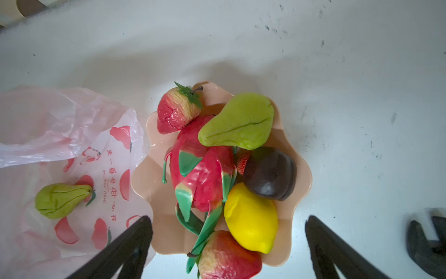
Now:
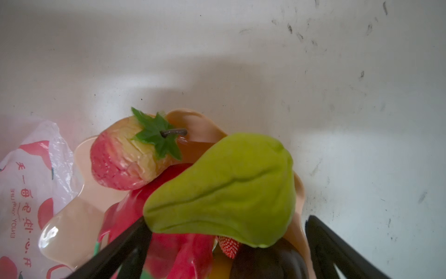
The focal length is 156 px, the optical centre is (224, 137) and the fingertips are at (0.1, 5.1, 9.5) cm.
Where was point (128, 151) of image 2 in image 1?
[175, 98]
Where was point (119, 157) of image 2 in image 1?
[171, 102]
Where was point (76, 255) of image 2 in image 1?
[147, 194]
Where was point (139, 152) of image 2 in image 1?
[181, 99]
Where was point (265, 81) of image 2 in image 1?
[256, 64]
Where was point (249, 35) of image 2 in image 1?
[241, 39]
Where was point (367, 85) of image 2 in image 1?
[328, 49]
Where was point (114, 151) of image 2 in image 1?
[169, 100]
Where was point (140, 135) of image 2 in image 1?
[180, 91]
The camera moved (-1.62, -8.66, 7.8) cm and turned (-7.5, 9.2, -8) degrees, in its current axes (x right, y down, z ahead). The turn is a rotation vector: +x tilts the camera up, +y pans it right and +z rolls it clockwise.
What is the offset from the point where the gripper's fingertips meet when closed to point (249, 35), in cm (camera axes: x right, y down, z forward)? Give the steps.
Match in image 1: (241, 39)
Lens distortion: small, but non-square pixels can throw off triangulation
Depth by eye: about 18.0 cm
Right of the camera: about 2.9 cm
Down from the camera: about -10.9 cm
Offset = (right, down, depth) - fingertips = (2.9, -10.9, 18.0) - (0.1, 5.1, 9.5) = (2.8, -16.0, 8.5) cm
Is that point where the fingertips would close? no
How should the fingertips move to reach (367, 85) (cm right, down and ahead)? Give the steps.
Match in image 1: (328, 49)
Lens distortion: small
With the camera's turn undone = (328, 49) rotated by (7.5, -9.2, 8) degrees = (313, 44)
Parallax in x = 313 - 367 = -54 px
Pixels from centre = 313 - 224 = 89 px
Depth = (focal length * move right - pixels from centre * move ahead) / parallax = (156 * (-1.62) - 89 * 7.8) / (-54) = (-252.72 - 694.2) / (-54) = -946.92 / (-54) = 17.5 cm
Right of the camera: about 16.1 cm
Down from the camera: about -5.5 cm
Offset = (right, down, depth) - fingertips = (16.1, -5.5, 17.5) - (0.1, 5.1, 9.5) = (16.0, -10.6, 8.0) cm
Is that point where the fingertips would close? no
